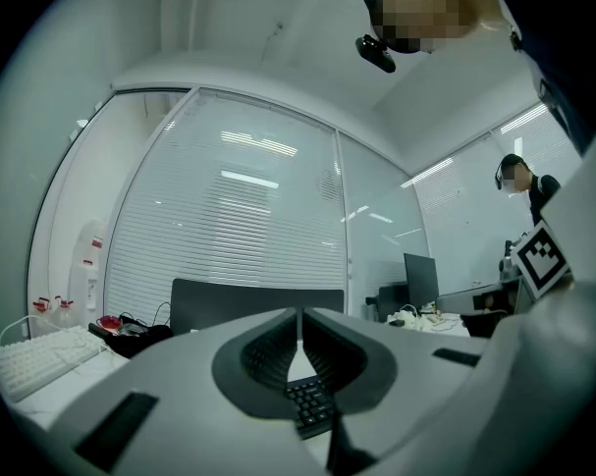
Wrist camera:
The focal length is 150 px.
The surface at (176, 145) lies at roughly 61 centimetres from the camera.
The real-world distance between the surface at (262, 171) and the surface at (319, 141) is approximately 61 centimetres.
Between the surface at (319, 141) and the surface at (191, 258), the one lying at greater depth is the surface at (319, 141).
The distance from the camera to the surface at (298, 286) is 69 centimetres.
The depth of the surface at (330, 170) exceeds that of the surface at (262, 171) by 21 centimetres.
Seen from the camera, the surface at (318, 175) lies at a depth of 94 centimetres.
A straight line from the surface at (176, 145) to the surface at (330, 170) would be 100 centimetres long.
